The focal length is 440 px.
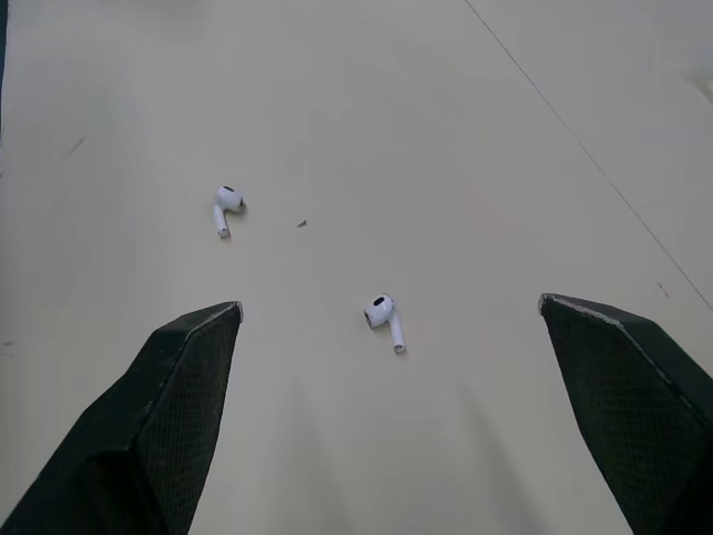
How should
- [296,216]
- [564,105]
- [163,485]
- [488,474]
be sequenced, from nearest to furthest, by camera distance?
1. [163,485]
2. [488,474]
3. [296,216]
4. [564,105]

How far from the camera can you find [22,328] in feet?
0.676

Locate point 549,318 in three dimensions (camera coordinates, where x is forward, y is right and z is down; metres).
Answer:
(0.100, 0.044, 0.011)

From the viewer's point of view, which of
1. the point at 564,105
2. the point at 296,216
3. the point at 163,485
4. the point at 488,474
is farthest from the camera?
the point at 564,105

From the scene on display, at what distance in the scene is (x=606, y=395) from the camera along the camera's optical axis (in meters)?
0.077

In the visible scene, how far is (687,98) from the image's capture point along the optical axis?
0.362 m

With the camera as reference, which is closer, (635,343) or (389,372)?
(635,343)

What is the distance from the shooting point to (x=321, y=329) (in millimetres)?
219

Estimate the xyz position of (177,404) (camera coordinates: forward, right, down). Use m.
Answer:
(0.067, -0.028, 0.021)

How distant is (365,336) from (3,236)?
0.659 feet

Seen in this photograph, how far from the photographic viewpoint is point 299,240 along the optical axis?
0.246m

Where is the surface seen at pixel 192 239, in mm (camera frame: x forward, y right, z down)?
(239, -91, -16)

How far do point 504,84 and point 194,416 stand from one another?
0.351 metres

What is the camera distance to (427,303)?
232 mm

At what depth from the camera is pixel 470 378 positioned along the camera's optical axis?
211mm

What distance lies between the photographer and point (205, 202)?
252mm

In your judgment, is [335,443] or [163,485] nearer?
[163,485]

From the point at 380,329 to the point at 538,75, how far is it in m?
0.269

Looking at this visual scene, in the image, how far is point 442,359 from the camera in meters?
0.216

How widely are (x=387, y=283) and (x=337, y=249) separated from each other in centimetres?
3.5

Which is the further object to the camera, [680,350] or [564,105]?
[564,105]

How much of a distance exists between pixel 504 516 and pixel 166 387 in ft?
0.533

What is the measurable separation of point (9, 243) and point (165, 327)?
213mm
